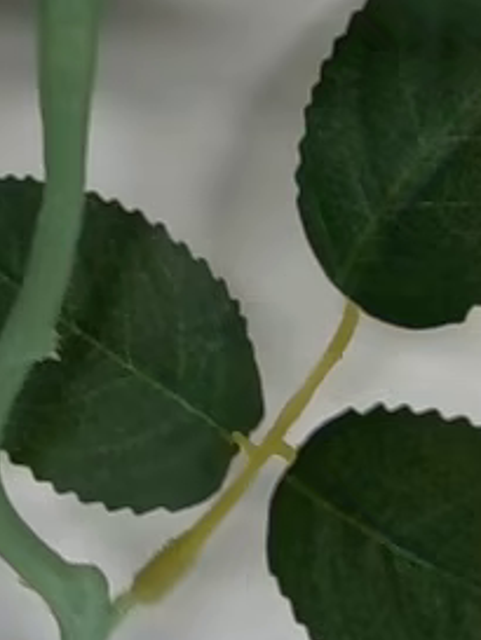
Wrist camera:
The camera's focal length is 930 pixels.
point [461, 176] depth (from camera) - 11.3 cm.
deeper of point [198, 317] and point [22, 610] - Point [22, 610].
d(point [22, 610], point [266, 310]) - 5.9 cm.
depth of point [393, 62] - 11.3 cm.
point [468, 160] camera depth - 11.2 cm.
